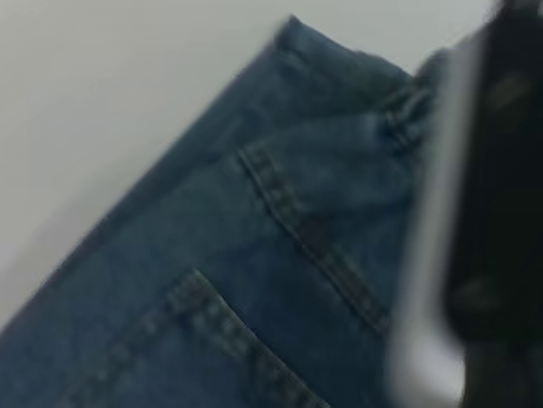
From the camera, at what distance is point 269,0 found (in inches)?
18.54

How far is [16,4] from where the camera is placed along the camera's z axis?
45.2 cm

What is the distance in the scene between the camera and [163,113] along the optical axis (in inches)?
17.31

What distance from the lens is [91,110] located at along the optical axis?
436 mm

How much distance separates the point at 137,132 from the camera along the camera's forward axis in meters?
0.435

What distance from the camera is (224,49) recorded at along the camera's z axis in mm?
457

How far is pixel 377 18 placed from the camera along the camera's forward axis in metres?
0.474

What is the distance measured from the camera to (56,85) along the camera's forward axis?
43.9 cm

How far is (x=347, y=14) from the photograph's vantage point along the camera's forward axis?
0.472 metres
